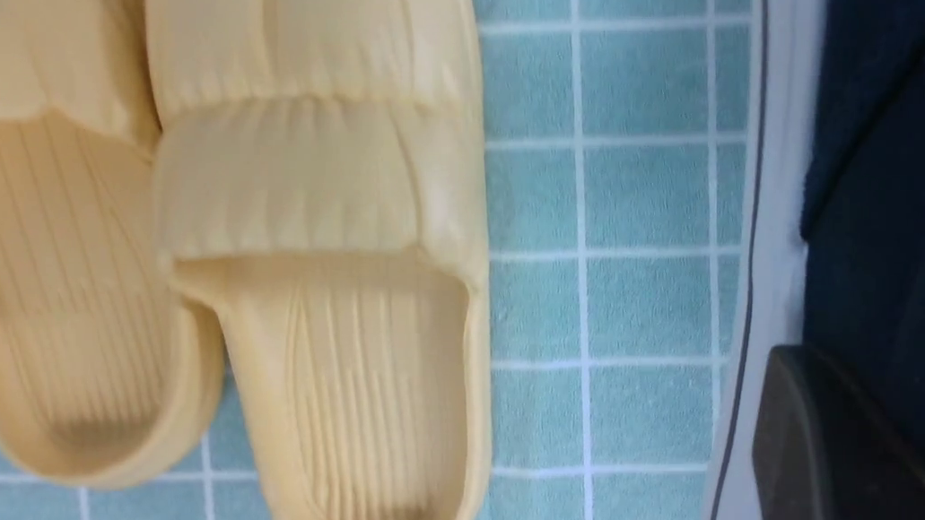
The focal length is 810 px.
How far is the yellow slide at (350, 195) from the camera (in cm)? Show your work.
Real size ≈ 9.6 cm
Edge pixels: (155, 203), (483, 191)
Apparent size = √((483 - 155)² + (203 - 191)²) = 328 px
Depth = focal length × real size / apparent size = 810 × 9.6 / 328 = 23.7 cm
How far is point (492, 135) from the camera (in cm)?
28.8
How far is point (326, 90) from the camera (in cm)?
23.5
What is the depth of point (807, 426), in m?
0.094
